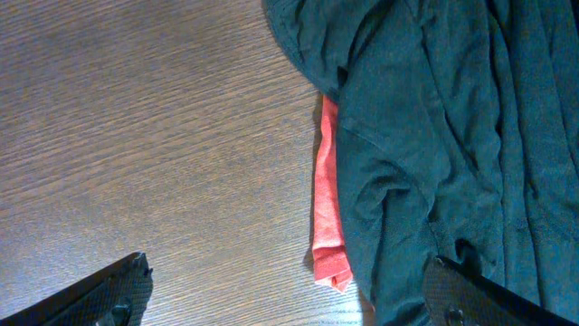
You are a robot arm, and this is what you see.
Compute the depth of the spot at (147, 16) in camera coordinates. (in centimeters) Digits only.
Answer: 19.1
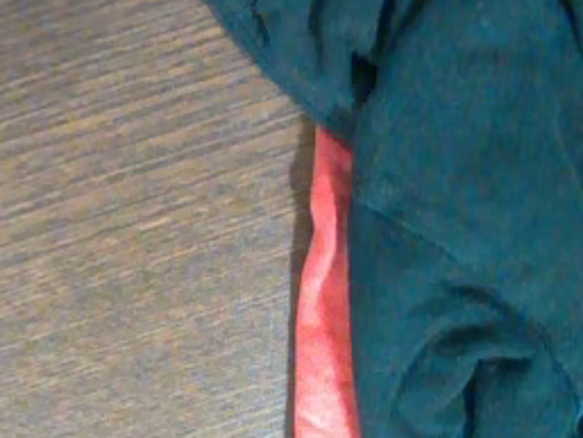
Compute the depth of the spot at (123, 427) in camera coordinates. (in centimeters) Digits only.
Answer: 20.9
